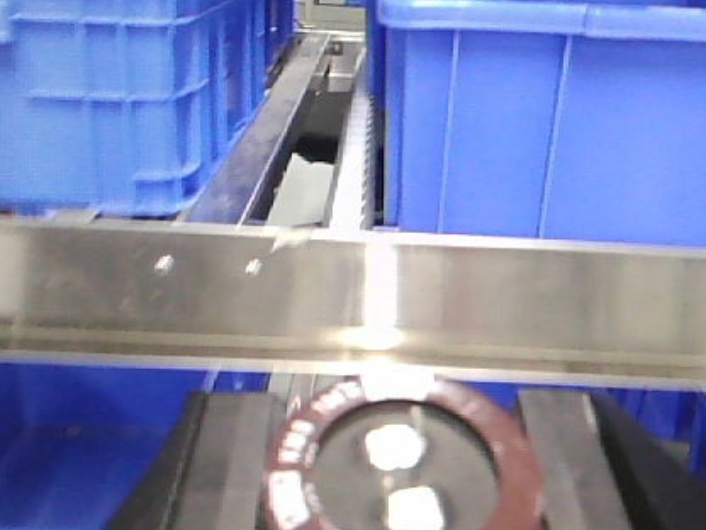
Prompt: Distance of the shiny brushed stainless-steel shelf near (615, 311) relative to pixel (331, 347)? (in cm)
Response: 18.5 centimeters.

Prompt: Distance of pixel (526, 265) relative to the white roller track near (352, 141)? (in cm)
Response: 27.1 centimeters.

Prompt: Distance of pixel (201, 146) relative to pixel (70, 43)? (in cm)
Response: 11.9 centimeters.

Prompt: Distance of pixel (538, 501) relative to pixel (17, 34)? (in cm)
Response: 52.8 centimeters.

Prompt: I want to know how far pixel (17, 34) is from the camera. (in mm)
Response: 530 millimeters.

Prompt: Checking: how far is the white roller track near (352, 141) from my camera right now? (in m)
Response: 0.747 meters.

